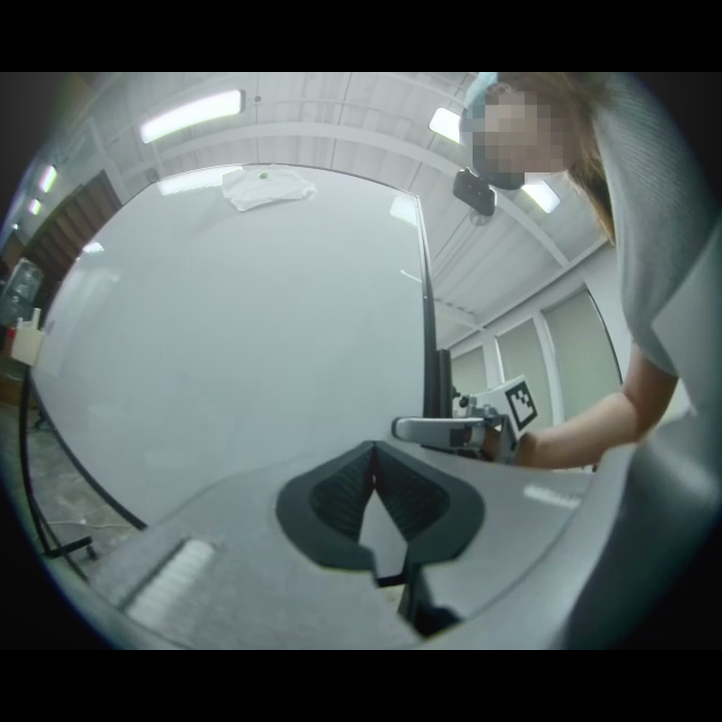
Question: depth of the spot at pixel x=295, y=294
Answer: Approximately 0.6 feet

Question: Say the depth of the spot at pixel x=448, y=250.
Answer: Approximately 5.1 feet

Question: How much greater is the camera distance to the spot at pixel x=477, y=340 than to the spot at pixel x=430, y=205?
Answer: Approximately 4.8 feet

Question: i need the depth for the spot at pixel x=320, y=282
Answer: Approximately 0.7 feet

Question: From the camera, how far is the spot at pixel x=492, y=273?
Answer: Approximately 5.5 feet

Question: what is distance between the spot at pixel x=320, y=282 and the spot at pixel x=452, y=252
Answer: Approximately 6.6 feet

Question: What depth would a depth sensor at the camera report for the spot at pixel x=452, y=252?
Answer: Approximately 5.1 feet

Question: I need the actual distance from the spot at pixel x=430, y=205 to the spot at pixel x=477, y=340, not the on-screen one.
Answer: Approximately 7.5 feet

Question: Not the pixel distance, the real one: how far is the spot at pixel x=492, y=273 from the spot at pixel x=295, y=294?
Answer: Approximately 7.9 feet

